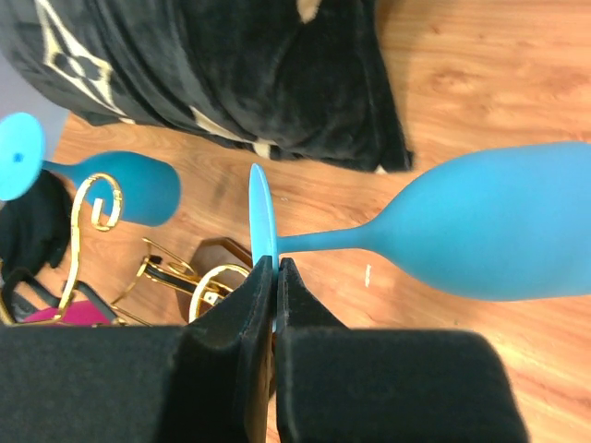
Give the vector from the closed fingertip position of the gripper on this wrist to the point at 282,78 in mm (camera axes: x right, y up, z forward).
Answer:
(-4, 159, 208)

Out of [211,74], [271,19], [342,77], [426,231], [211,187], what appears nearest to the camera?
[426,231]

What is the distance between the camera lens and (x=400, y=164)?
42.7 cm

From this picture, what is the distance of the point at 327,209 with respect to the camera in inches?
18.64

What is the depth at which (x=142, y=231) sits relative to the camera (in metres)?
0.61

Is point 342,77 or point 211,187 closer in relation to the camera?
point 342,77

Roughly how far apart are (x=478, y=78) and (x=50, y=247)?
77.0 cm

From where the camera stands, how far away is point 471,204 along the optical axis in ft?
0.49

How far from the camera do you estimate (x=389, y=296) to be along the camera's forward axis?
1.378ft

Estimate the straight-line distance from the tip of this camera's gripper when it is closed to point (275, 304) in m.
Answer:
0.06

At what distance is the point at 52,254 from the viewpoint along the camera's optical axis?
2.279ft

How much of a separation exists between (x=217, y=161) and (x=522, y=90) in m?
0.42

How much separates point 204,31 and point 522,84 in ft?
1.13

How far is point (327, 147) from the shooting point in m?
0.42

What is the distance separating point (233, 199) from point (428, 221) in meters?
0.42

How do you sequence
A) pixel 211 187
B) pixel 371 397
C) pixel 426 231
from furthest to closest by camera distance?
pixel 211 187 > pixel 426 231 > pixel 371 397

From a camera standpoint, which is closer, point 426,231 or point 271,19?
point 426,231

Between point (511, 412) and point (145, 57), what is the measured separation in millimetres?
402

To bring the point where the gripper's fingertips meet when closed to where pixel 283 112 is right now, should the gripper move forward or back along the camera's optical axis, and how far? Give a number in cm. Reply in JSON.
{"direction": "forward", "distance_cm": 22.9}

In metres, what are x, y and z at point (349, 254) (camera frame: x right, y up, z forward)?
(0.071, -0.044, 0.450)

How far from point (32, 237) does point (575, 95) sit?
87.9 cm

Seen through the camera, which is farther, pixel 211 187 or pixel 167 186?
pixel 211 187

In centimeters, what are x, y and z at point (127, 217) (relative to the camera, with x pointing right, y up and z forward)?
(-18.3, 0.2, 39.7)

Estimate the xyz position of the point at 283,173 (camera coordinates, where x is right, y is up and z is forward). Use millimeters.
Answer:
(-14, 65, 512)

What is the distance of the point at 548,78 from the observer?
15.21 inches

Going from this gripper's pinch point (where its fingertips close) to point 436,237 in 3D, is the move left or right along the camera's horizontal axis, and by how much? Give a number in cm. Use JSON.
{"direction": "right", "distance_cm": 6.6}

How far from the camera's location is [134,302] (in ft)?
1.95
